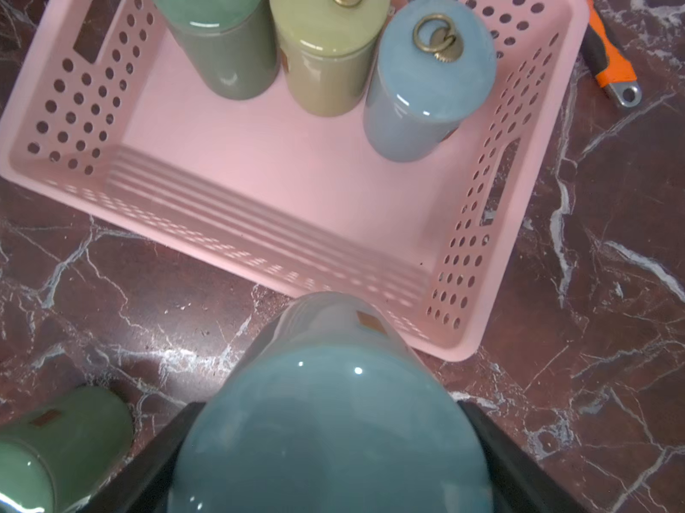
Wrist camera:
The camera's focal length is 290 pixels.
> Distance of the pink basket at 263,178 relative to the spot at 553,116?
Options: 229 mm | 454 mm
229 mm
> depth of the pink basket at 263,178
Options: 543 mm | 774 mm | 381 mm | 267 mm
267 mm
> What's the camera's distance to the blue tea canister at 325,390?
Options: 259 mm | 67 mm | 132 mm
67 mm
> Distance, the blue tea canister at 325,390 to the spot at 283,122?
Options: 150 mm | 255 mm | 88 mm
255 mm
> What's the distance from my viewpoint to the spot at 517,376?
Options: 105 mm | 173 mm | 286 mm
286 mm
> Which is at a greater distance from the camera, the spot at 197,483 or the spot at 477,269?
Options: the spot at 197,483 | the spot at 477,269
the spot at 477,269
